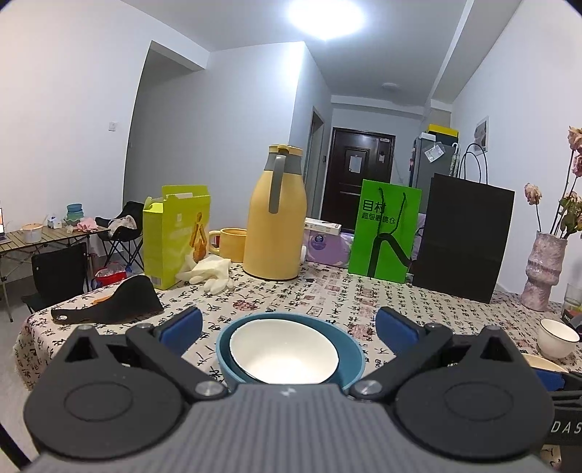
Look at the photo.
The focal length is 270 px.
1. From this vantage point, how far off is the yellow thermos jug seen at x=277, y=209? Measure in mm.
It's about 611 millimetres away.
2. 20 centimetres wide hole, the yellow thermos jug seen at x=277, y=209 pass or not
yes
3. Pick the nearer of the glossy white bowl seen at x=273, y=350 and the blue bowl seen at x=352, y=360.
The blue bowl is closer to the camera.
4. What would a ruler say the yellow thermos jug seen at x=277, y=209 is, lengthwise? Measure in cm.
It's about 32.6 centimetres long.
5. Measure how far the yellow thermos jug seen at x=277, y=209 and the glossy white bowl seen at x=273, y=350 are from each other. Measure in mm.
The distance is about 360 millimetres.
